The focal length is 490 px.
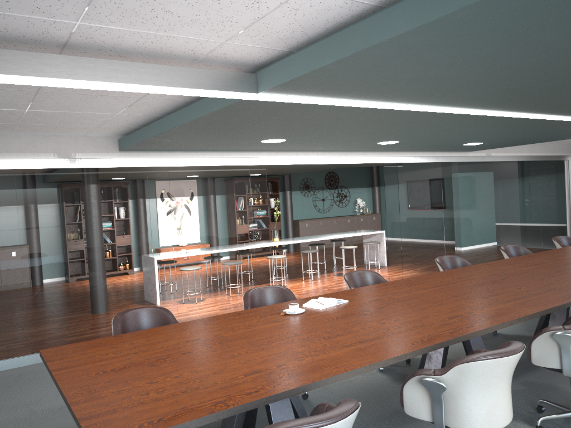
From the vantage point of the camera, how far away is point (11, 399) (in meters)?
3.89

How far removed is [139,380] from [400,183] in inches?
235

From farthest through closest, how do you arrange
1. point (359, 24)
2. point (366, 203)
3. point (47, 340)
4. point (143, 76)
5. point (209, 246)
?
point (366, 203), point (209, 246), point (47, 340), point (143, 76), point (359, 24)

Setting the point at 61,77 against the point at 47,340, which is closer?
the point at 61,77

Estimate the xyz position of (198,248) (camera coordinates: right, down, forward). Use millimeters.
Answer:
(-1005, 395, 5696)

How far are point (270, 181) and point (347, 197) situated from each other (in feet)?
9.01

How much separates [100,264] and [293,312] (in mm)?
2748

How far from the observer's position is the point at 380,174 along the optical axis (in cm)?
1494

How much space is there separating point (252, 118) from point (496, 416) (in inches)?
93.7

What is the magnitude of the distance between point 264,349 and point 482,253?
23.0ft

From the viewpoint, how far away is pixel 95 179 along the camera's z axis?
16.7ft

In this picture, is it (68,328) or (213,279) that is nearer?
(68,328)

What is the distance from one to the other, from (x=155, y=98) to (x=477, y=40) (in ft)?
7.21

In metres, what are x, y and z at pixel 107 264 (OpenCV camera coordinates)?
(-1.85, 0.53, 5.15)

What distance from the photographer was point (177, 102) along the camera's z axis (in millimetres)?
3595

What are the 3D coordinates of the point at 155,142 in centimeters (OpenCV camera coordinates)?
(-120, -66, 457)

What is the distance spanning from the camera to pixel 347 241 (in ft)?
45.8

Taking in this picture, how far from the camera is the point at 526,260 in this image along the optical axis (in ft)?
15.8

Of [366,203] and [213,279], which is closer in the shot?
[213,279]

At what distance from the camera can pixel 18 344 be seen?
4.70 meters

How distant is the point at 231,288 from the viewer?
5.93 m

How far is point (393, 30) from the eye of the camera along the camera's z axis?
1.83m

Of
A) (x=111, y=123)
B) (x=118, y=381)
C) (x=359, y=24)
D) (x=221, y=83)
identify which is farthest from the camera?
(x=111, y=123)
